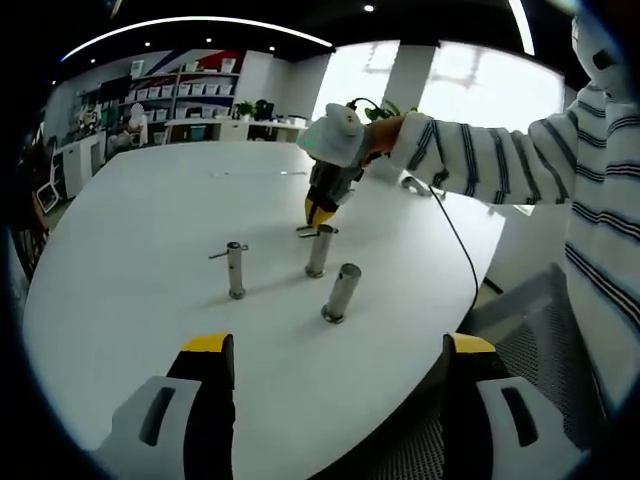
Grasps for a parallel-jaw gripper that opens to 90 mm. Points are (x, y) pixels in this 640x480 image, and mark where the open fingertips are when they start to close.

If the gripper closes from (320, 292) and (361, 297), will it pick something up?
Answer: Yes

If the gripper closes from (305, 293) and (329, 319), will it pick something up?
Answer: No

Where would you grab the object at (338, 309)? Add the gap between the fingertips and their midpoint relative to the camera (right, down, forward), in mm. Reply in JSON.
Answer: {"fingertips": [[323, 291], [358, 293]], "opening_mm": 35, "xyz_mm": [7, 46, 200]}

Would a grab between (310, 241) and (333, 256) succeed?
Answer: Yes

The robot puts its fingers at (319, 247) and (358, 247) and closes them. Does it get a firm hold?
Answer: No

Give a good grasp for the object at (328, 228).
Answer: [[294, 245], [350, 256]]

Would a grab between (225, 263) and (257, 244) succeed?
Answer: No

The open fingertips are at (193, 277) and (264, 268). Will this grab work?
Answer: Yes

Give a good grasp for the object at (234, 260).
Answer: [[214, 283], [246, 264]]

